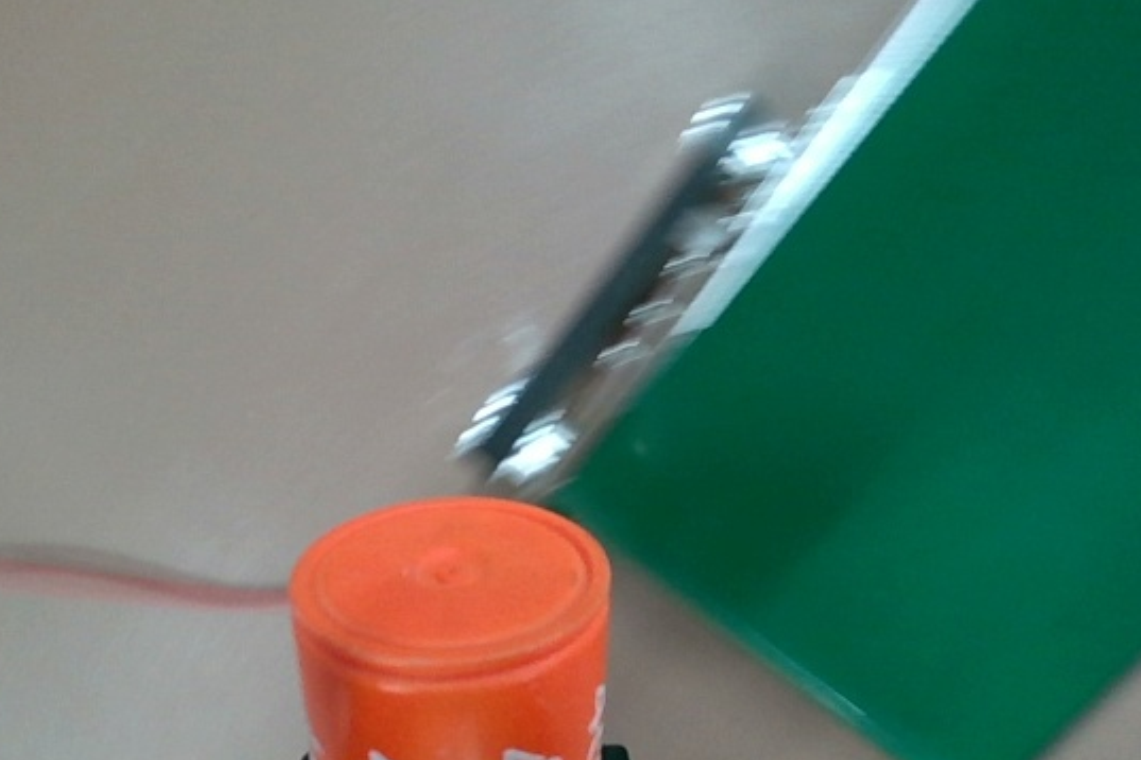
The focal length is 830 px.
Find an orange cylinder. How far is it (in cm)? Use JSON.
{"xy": [449, 614], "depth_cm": 10.5}
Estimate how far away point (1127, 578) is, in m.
0.210
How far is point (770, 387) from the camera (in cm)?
21.0
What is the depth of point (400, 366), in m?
0.283
